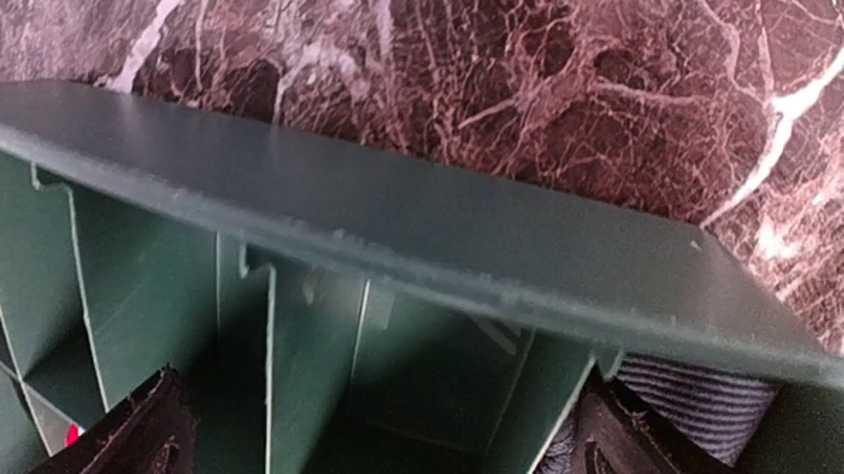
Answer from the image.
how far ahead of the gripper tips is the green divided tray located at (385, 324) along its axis 0.060 metres
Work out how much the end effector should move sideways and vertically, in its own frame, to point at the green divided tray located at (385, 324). right: 0.002 metres, then down: 0.027 metres
